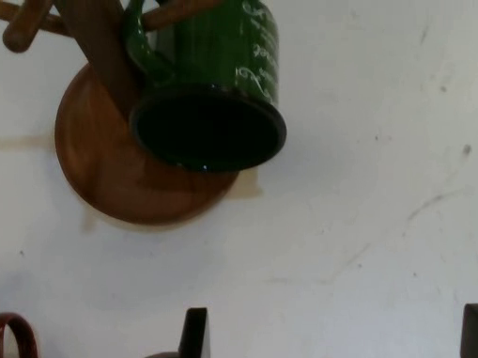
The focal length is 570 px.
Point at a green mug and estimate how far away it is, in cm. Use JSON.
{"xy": [206, 115], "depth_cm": 38.0}
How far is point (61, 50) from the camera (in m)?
0.47
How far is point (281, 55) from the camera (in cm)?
45.0
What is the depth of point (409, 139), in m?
0.42
